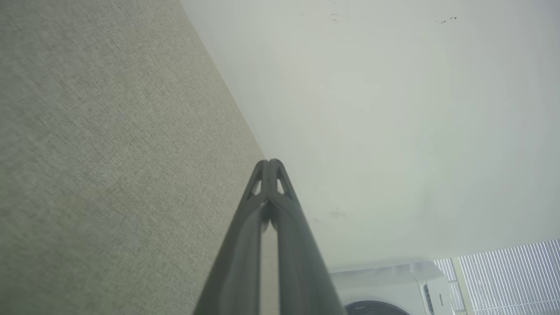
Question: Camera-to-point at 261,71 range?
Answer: Approx. 0.580 m

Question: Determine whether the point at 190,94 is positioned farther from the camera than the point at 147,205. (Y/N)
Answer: Y

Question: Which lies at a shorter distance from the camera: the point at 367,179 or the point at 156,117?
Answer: The point at 156,117

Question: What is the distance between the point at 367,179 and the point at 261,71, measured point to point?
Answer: Approx. 0.513 m

